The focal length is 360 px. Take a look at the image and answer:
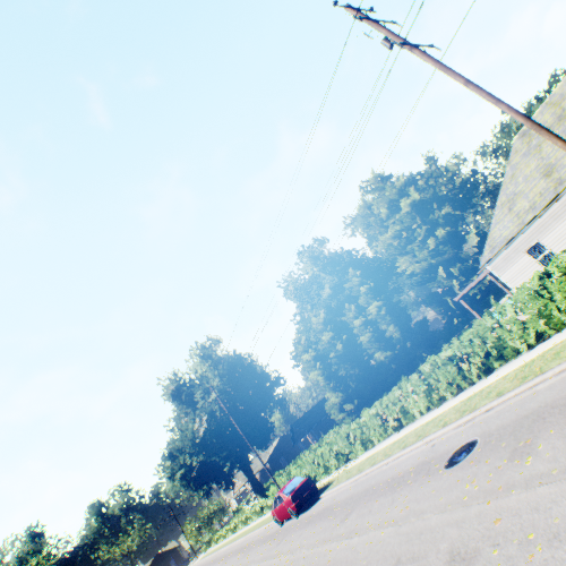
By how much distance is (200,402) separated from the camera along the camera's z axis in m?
50.3

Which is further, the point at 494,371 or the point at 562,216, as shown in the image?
the point at 562,216

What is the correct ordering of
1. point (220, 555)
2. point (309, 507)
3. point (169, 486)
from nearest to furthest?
point (309, 507)
point (220, 555)
point (169, 486)

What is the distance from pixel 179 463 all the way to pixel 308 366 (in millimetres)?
24554

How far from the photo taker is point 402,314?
4923 cm

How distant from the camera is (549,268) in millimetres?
11114

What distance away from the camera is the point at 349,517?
12.4 meters

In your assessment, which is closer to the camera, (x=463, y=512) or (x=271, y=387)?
(x=463, y=512)

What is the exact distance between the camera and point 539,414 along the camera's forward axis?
772 cm

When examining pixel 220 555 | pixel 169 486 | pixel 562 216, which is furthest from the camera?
pixel 169 486

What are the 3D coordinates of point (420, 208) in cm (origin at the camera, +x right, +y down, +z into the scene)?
(1908, -1030, 4951)

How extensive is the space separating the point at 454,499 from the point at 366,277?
206 feet

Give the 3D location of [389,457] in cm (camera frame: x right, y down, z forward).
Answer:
(437, 711, 1498)

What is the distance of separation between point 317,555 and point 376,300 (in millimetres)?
42075

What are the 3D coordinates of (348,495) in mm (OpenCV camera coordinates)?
(2786, 9006, 15728)

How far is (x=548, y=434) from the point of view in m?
6.69

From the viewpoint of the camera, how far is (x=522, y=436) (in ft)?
24.5

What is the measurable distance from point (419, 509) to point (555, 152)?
19281 millimetres

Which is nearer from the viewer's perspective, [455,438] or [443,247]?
[455,438]

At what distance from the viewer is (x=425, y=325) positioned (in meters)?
48.9

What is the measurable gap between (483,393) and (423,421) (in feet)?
14.8

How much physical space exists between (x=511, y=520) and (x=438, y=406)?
37.7 ft

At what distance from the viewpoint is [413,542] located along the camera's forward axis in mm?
7212
